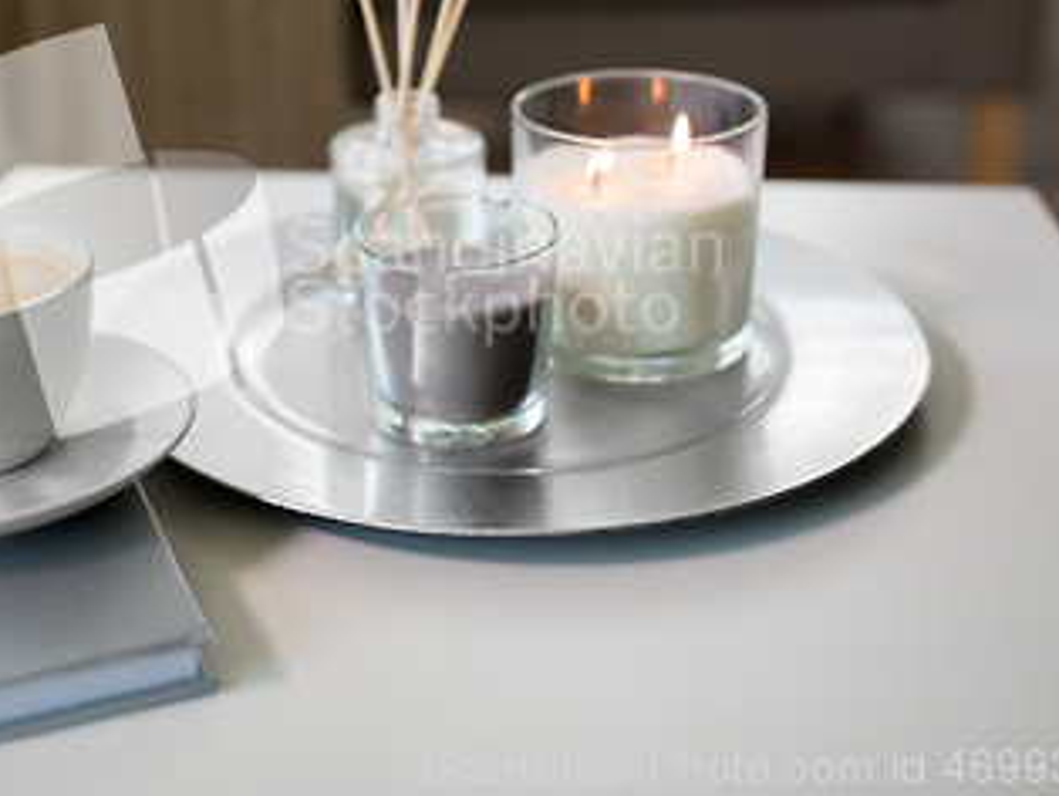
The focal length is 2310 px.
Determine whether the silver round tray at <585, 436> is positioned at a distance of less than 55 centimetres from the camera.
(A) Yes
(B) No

B

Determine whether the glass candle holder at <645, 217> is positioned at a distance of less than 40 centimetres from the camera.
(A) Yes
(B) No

B

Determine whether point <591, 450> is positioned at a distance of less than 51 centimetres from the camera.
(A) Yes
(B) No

B

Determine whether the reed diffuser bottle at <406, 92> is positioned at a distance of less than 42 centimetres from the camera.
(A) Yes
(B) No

B

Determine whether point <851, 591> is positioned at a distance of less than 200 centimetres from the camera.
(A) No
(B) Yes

B

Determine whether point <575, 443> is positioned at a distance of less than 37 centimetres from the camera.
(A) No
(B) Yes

A

